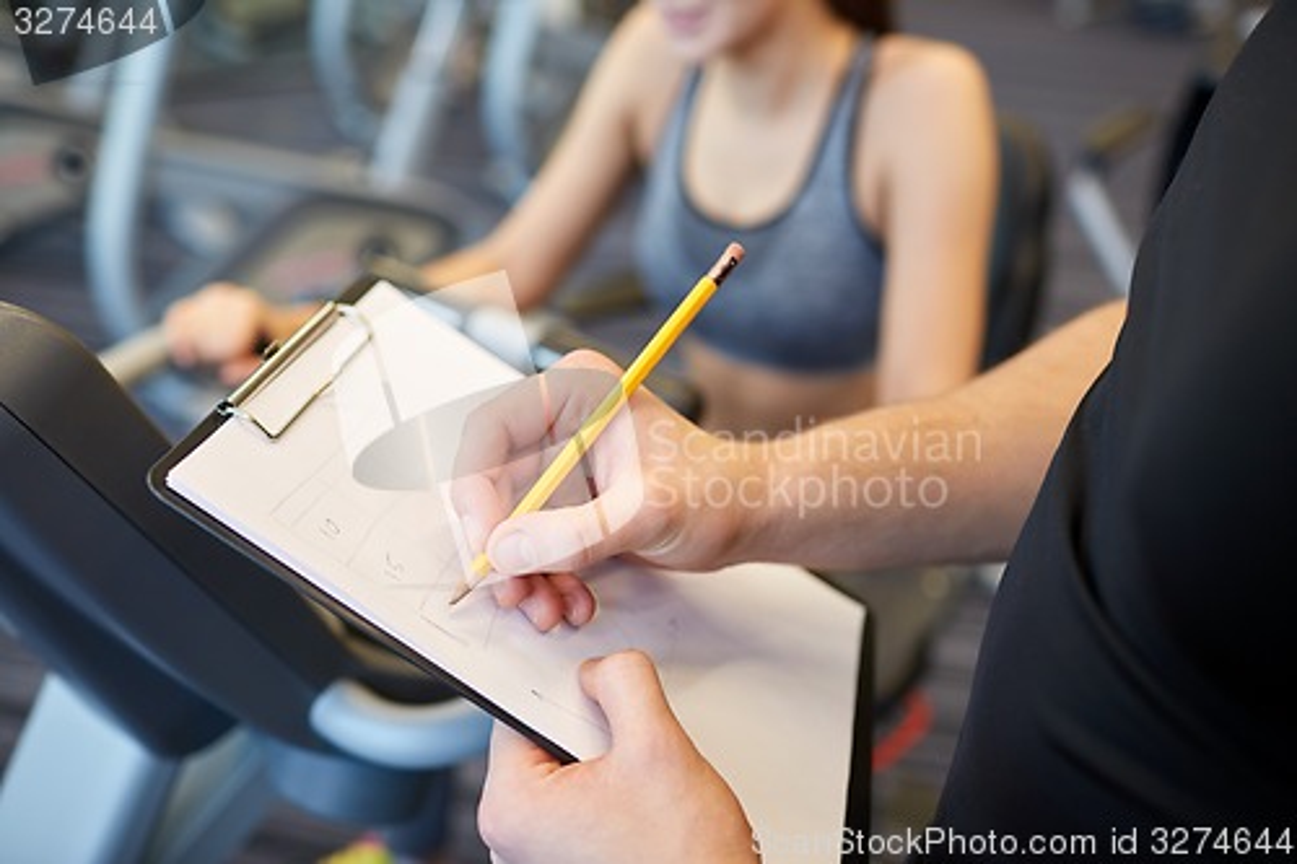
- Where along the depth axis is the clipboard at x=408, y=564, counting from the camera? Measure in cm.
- 72.9 centimetres
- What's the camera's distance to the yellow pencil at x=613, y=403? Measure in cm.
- 76.7 centimetres
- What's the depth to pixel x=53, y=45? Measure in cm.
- 69.9 centimetres
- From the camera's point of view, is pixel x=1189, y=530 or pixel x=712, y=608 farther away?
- Pixel x=712, y=608
